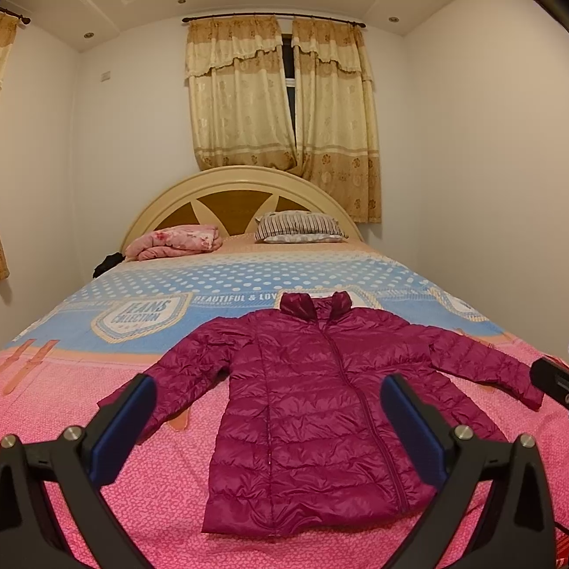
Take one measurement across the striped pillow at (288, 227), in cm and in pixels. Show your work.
True span: about 55.1 cm
Edge pixels: (257, 227), (339, 227)
Span in the image = 339 - 257 = 82 px
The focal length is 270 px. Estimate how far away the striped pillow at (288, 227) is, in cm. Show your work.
Distance from the camera = focal length * true span / span in the image = 270 * 55.1 / 82 = 181.4 cm
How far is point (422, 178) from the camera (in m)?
1.804
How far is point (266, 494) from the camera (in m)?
0.259
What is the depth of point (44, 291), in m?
1.471
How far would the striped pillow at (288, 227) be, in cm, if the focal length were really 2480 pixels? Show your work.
Distance from the camera = focal length * true span / span in the image = 2480 * 55.1 / 82 = 1666.4 cm
